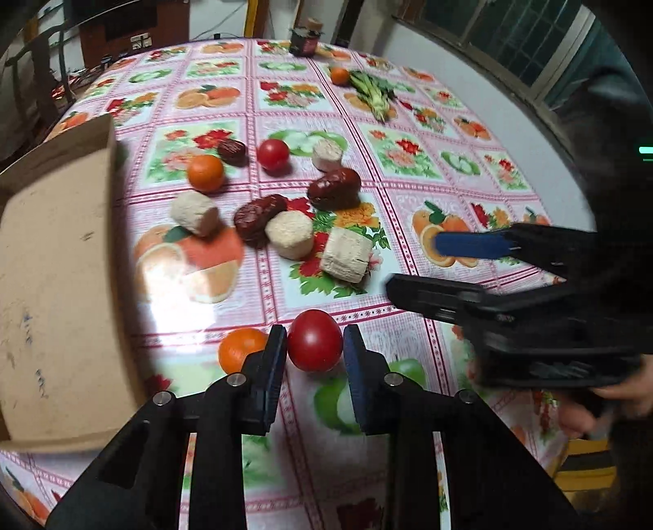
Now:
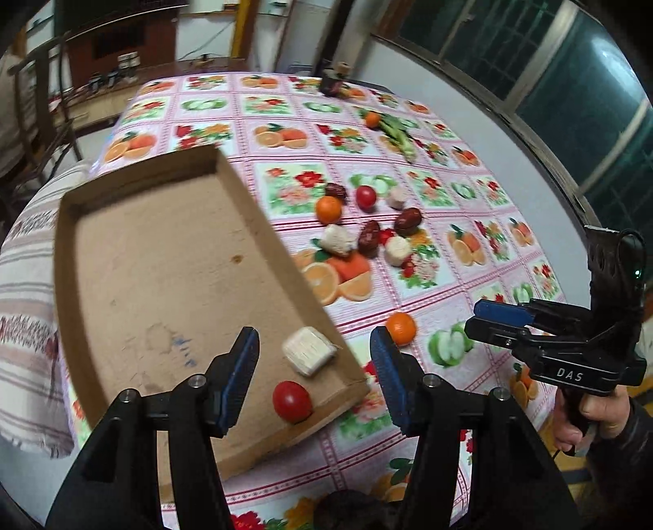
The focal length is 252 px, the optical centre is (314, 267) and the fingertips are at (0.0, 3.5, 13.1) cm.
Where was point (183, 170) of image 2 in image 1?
[80, 146]
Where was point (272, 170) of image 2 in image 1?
[172, 133]
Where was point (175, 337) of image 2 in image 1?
[24, 313]
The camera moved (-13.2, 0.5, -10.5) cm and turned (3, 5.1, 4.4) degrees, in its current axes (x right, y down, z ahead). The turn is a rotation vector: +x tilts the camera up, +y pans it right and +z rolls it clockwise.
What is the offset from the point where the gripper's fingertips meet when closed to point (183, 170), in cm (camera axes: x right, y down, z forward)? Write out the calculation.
Match in image 1: (80, 146)
Lens distortion: too large to triangulate
Depth by eye ≈ 25.8 cm
Right of the camera ≈ -15.7 cm
Down from the camera ≈ -11.7 cm
From the fingertips = (right, down, depth) - fingertips = (-15.7, -11.7, 25.8) - (0.0, 3.5, 13.1) = (-15.7, -15.2, 12.7) cm
Between the fingers? no
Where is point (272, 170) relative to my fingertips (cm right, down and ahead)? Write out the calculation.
Match in image 1: (172, 133)
Lens distortion: too large to triangulate
Depth by eye ≈ 31.8 cm
Right of the camera ≈ -5.6 cm
Down from the camera ≈ -13.1 cm
From the fingertips = (right, down, depth) - fingertips = (-5.6, -13.1, 31.8) - (0.0, 3.5, 13.1) = (-5.6, -16.6, 18.7) cm
Between the fingers? no
